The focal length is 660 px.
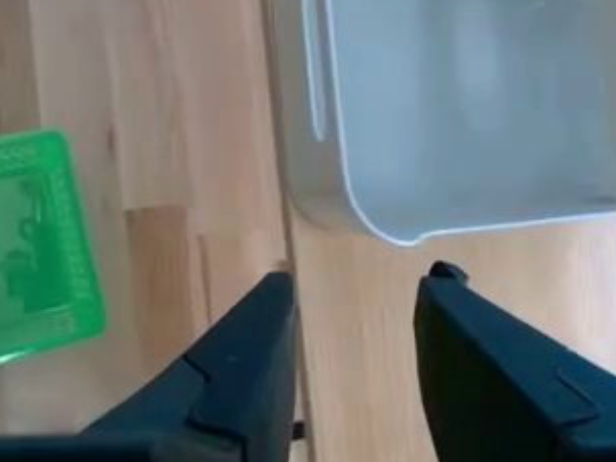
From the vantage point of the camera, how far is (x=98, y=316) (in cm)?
35.3

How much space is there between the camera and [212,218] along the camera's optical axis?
0.434 meters

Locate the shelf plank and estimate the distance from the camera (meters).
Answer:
[549, 281], 0.343 meters

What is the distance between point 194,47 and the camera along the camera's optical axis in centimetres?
43.1

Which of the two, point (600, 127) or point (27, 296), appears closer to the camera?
point (600, 127)

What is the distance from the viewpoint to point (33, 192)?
0.395m

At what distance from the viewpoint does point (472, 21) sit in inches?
12.91

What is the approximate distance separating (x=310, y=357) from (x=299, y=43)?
0.135m

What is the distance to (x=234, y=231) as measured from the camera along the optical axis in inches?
17.28

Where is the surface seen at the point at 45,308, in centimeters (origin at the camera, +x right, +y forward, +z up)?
(-15.7, 39.5, -4.6)

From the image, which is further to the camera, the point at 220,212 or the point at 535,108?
the point at 220,212

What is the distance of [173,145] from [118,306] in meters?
0.107

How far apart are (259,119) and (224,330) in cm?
37.6

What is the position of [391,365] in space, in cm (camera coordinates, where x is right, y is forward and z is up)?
(3.8, 31.0, -6.1)

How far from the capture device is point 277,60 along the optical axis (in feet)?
0.965

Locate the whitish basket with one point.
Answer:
(527, 41)

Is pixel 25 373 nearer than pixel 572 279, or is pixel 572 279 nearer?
pixel 572 279

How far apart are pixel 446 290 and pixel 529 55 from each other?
0.276 metres

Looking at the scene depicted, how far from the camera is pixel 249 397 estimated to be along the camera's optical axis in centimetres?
6.6
